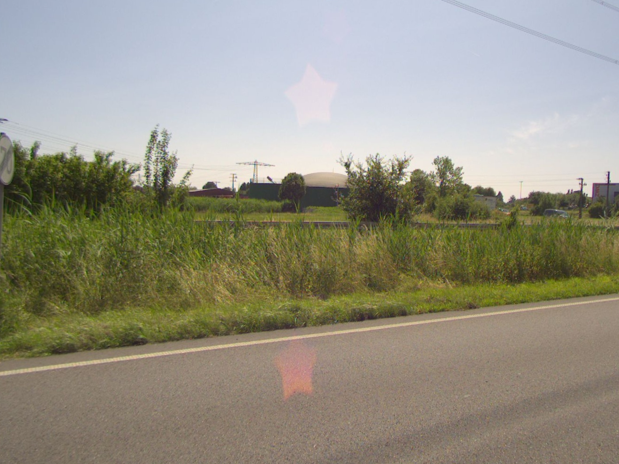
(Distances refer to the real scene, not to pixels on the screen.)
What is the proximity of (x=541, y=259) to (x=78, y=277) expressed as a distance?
11.0 meters

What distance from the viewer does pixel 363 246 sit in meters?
10.2

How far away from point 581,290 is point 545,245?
97.3 inches

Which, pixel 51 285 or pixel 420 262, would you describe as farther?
pixel 420 262

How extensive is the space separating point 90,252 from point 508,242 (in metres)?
10.1

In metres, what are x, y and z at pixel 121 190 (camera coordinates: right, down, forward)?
(-5.83, -1.22, 14.47)

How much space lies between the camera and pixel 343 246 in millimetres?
10031

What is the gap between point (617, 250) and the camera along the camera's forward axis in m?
14.2

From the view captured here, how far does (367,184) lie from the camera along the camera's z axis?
804 inches

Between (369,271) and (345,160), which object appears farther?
(345,160)

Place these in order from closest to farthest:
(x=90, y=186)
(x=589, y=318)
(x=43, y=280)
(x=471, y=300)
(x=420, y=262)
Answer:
1. (x=589, y=318)
2. (x=43, y=280)
3. (x=471, y=300)
4. (x=420, y=262)
5. (x=90, y=186)

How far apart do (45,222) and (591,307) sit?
9349mm

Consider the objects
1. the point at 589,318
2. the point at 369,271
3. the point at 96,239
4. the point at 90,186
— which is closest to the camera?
the point at 589,318

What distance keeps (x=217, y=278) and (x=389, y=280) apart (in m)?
3.61

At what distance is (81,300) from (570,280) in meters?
10.3

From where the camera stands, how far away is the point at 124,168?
15.9 metres

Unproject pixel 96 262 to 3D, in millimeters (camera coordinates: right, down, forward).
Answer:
(-3606, 493, 7957)

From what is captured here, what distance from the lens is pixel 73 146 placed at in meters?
14.0

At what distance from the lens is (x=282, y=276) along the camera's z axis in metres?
9.47

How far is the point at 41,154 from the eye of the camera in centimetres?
1417

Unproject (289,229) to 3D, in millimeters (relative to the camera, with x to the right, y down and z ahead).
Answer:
(-464, -59, 10687)

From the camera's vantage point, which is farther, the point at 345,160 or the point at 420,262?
the point at 345,160

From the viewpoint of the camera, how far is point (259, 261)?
9.46 metres
